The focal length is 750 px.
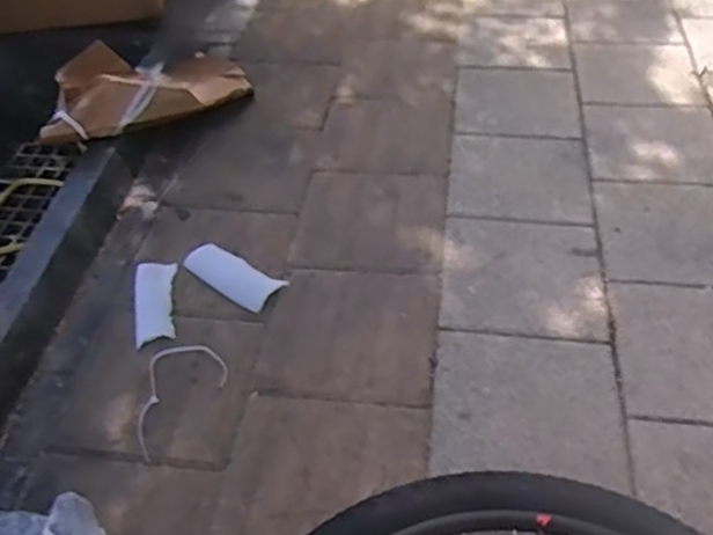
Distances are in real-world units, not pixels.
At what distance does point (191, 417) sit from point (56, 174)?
0.71 meters

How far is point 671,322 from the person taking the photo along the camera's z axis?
1088 millimetres

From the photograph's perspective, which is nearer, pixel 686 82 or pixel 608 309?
pixel 608 309

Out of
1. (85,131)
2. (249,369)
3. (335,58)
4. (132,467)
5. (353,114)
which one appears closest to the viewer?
(132,467)

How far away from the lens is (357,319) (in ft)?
3.59

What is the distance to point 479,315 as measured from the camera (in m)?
1.10

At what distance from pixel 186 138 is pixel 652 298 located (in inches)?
34.65

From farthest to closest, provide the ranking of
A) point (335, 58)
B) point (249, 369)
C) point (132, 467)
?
1. point (335, 58)
2. point (249, 369)
3. point (132, 467)

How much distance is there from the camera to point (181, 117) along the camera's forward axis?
139.2cm

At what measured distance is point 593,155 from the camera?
1375mm

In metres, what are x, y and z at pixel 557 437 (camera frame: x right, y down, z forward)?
(0.256, 0.216, 0.952)

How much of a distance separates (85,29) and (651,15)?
1.29 m

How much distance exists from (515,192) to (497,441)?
50.7 cm

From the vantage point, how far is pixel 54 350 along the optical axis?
107.3 centimetres

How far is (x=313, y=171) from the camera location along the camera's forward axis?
53.54 inches

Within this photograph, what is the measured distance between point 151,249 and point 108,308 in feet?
0.46

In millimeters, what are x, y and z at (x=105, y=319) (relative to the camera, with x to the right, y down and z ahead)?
(-375, 77, 1117)

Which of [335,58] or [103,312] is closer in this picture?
[103,312]

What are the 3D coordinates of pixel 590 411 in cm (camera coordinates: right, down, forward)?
(30.7, 18.9, 97.6)

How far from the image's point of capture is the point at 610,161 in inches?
53.51

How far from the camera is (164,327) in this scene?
3.601ft

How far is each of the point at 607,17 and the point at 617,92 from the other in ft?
1.08

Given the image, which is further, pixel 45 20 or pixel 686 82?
pixel 45 20
